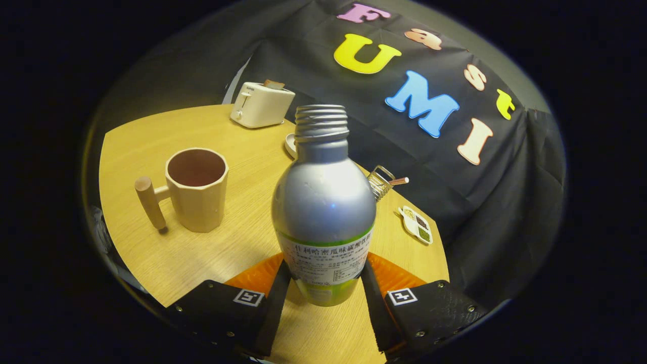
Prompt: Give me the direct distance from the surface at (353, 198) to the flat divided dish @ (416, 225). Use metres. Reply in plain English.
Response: In the real scene, the surface at (353, 198) and the flat divided dish @ (416, 225) are separated by 0.485 m, point to point.

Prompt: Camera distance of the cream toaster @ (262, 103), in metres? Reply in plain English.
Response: The cream toaster @ (262, 103) sits 0.451 m from the camera.

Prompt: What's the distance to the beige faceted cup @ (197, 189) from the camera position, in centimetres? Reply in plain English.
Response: The range from the camera to the beige faceted cup @ (197, 189) is 14.1 cm.

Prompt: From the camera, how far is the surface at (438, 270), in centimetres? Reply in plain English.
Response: The surface at (438, 270) is at a depth of 34.0 cm.

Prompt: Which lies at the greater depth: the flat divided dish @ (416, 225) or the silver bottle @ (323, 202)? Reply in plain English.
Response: Of the flat divided dish @ (416, 225) and the silver bottle @ (323, 202), the camera is farther from the flat divided dish.

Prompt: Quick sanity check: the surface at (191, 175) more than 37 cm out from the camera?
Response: No

